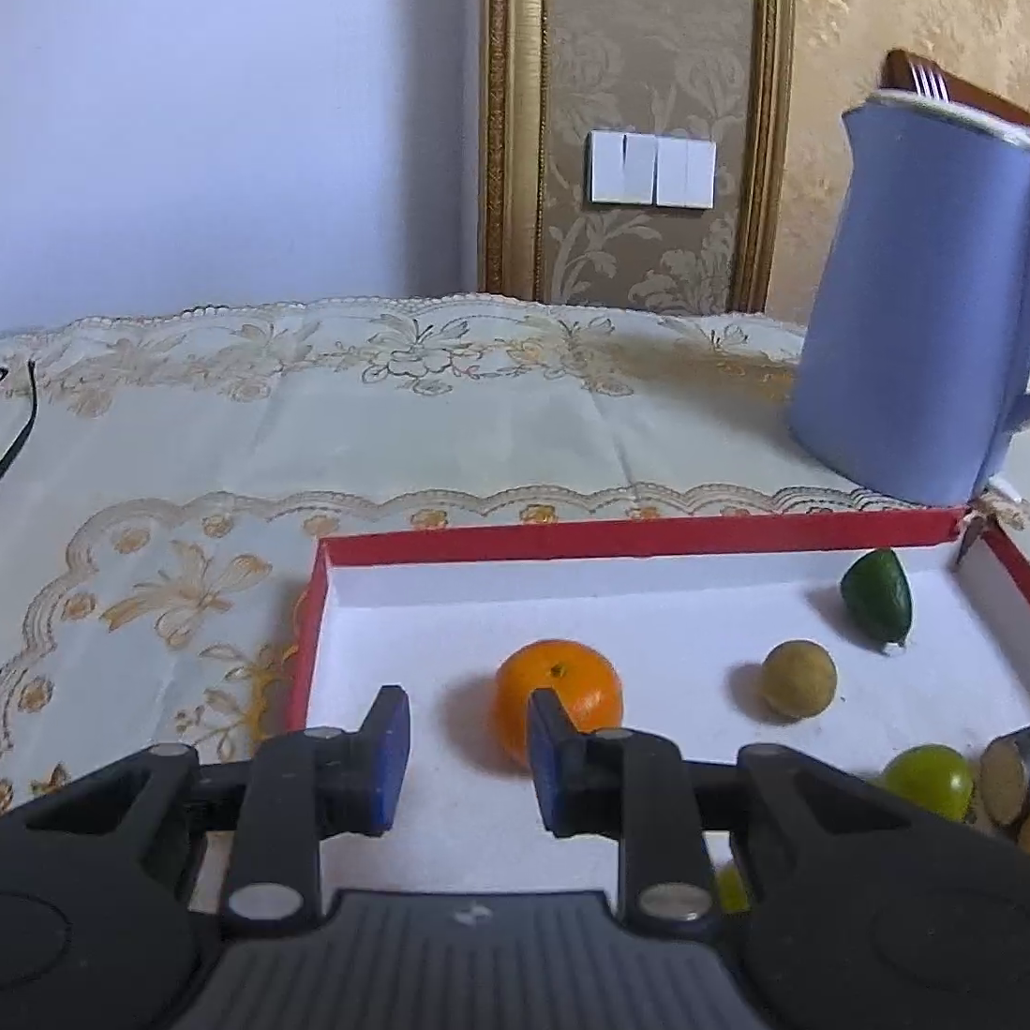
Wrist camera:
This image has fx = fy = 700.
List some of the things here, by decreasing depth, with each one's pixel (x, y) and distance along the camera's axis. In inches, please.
white light switch: [623, 165], 29.9 in
green lime: [875, 591], 10.2 in
green lime: [799, 680], 9.0 in
orange fruit: [586, 683], 8.4 in
green lime: [935, 778], 7.1 in

